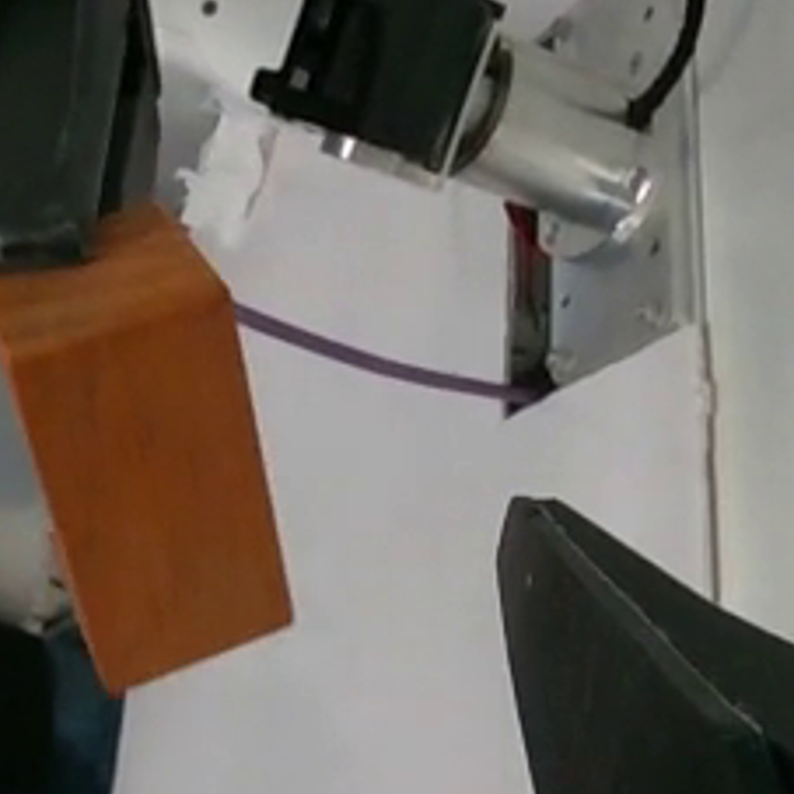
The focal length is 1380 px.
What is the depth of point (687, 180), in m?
0.558
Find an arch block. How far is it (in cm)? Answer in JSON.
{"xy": [134, 456], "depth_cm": 17.8}
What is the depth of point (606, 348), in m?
0.573
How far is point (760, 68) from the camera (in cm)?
54.4
